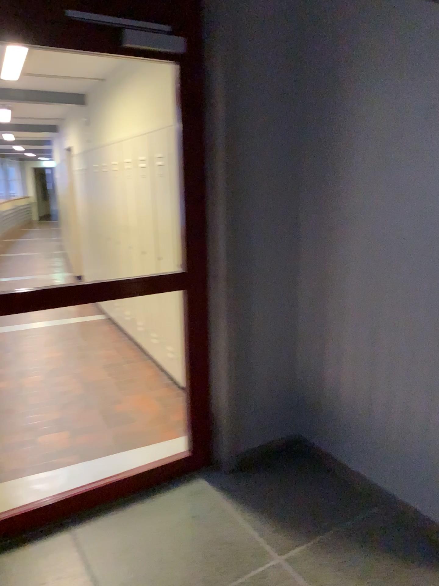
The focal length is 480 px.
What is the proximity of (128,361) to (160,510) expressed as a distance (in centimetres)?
200

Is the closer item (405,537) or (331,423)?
(405,537)

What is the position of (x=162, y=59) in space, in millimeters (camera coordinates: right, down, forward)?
(-251, -1012, 2162)

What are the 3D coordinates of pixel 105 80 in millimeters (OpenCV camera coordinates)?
(-992, -1804, 4238)

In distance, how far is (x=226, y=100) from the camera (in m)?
2.25

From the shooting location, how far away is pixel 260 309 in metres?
2.61

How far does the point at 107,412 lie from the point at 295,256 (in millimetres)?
1687

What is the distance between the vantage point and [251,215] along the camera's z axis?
2463 mm

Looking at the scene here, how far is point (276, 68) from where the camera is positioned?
2410 mm

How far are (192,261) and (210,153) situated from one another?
52 centimetres

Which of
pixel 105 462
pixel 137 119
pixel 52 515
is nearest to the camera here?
pixel 52 515

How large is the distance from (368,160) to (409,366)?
0.91 meters

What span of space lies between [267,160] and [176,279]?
2.51 feet

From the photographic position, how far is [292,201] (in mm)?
2582

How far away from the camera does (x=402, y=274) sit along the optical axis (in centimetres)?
205

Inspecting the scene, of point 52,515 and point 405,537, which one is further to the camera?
point 52,515

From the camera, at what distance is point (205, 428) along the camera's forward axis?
2584 millimetres

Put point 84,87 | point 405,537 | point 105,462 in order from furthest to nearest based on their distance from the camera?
point 84,87, point 105,462, point 405,537

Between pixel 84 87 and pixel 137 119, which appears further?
pixel 84 87

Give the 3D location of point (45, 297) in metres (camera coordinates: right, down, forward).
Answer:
(-0.74, 0.05, 2.09)

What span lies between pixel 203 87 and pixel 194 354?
1.29 m

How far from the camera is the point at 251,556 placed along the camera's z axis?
200cm

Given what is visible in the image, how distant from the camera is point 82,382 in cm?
378
